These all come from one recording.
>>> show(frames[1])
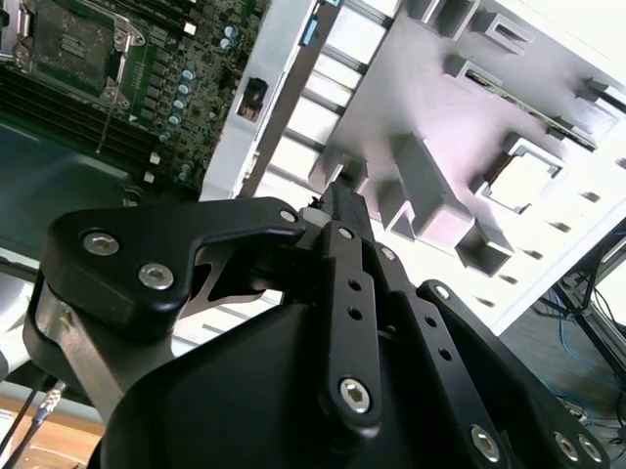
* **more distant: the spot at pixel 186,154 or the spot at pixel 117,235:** The spot at pixel 186,154
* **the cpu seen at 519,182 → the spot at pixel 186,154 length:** 306 millimetres
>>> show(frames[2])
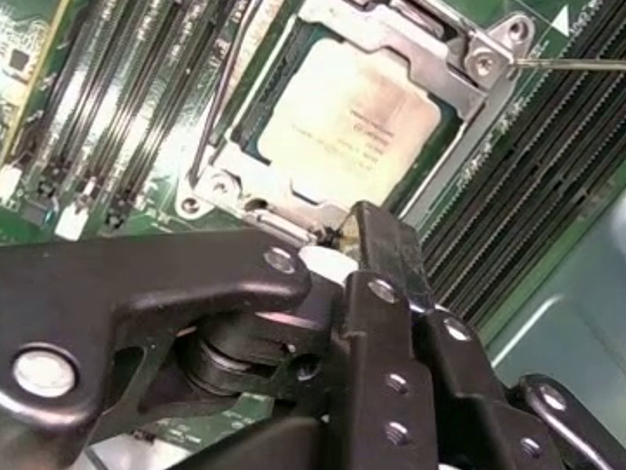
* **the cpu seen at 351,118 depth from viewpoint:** 200 millimetres
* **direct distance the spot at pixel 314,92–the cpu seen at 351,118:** 13 millimetres
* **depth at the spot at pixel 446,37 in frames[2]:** 196 millimetres
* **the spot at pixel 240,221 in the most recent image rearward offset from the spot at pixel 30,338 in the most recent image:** 149 millimetres
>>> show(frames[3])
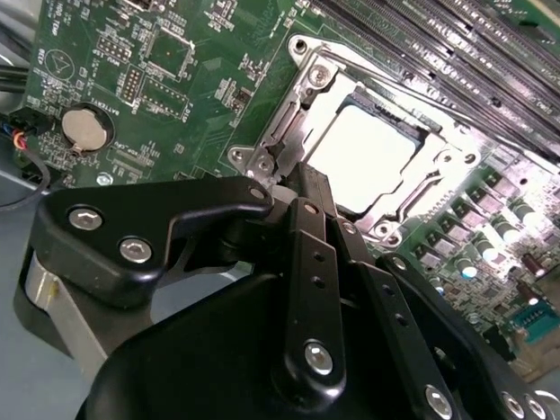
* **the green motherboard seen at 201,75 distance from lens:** 152 millimetres
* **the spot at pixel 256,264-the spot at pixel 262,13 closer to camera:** The spot at pixel 256,264
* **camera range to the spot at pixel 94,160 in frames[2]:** 205 millimetres
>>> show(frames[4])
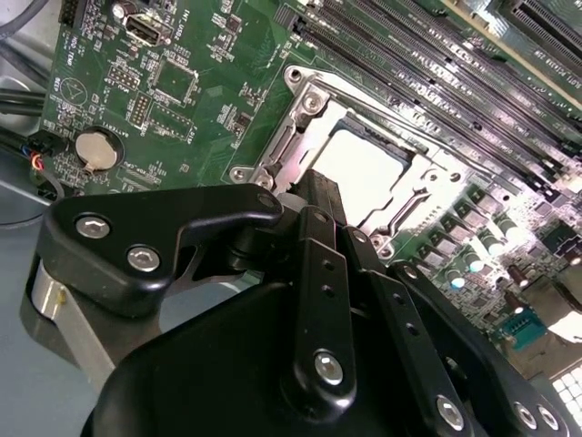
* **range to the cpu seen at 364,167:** 172 millimetres
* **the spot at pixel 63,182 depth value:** 192 millimetres
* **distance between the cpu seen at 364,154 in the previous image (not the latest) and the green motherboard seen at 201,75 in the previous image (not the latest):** 78 millimetres
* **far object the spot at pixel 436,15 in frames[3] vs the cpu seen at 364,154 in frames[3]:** The cpu seen at 364,154 in frames[3]
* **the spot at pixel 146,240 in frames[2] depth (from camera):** 101 millimetres
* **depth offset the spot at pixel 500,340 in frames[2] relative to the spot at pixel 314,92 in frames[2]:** 49 millimetres
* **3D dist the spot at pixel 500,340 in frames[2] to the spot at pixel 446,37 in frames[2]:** 109 millimetres
